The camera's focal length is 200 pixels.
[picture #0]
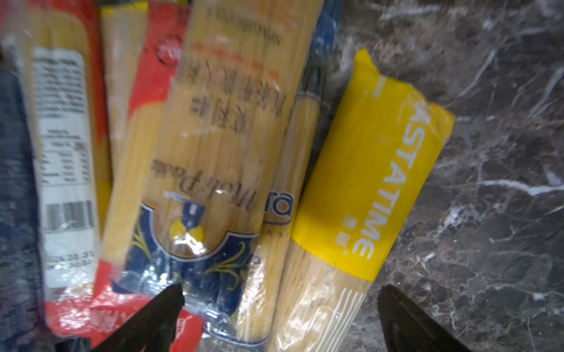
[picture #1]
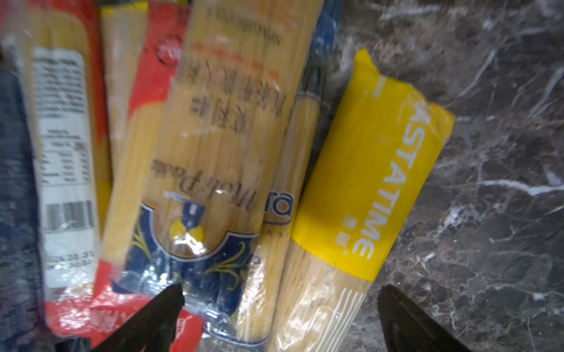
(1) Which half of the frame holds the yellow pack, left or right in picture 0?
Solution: right
